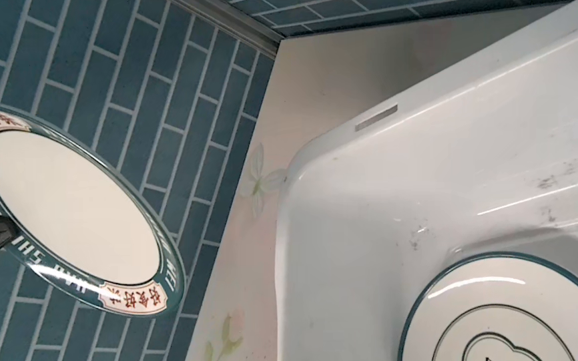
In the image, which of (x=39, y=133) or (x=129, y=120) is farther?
(x=129, y=120)

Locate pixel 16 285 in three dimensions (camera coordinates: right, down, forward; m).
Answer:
(-0.365, 0.134, 0.623)

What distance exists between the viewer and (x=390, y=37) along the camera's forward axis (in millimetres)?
526

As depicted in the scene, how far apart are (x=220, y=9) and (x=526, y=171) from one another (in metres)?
0.524

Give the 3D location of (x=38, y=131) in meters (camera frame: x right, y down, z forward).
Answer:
(-0.153, -0.028, 0.285)

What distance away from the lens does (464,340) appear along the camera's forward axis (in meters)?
0.349

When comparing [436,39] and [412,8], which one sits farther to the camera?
[412,8]

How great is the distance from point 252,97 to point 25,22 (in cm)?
33.3

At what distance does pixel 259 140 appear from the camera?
705mm

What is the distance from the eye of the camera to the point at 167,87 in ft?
2.269

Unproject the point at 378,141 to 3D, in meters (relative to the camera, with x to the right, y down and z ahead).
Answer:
(0.061, -0.024, 0.302)

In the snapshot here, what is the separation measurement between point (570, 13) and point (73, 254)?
1.132ft

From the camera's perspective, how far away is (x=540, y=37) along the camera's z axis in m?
0.223

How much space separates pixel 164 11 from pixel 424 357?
56.0 cm

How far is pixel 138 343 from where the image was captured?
0.733 metres

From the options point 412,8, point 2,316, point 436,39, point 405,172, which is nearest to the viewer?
point 405,172

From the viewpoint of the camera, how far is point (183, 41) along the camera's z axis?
69.3cm

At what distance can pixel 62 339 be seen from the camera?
66.8 centimetres

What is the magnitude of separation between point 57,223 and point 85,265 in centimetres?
3.5

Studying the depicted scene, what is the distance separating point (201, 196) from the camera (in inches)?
29.56

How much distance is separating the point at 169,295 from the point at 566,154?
28.4 centimetres

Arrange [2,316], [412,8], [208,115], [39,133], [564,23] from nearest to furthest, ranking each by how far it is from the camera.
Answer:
[564,23], [39,133], [412,8], [2,316], [208,115]

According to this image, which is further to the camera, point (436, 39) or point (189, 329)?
point (189, 329)
